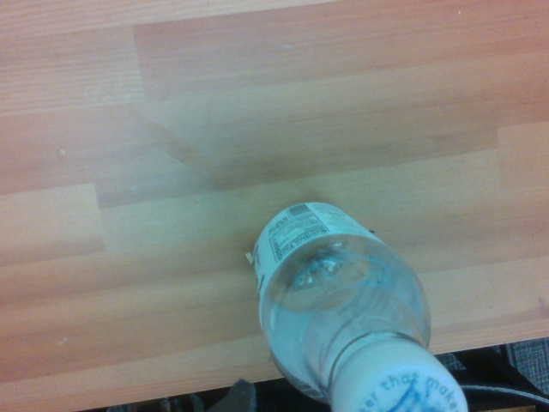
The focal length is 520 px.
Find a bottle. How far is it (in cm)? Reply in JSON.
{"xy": [346, 318], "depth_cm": 16.5}
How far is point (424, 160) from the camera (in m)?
0.321
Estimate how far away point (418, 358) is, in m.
0.131
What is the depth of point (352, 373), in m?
0.134
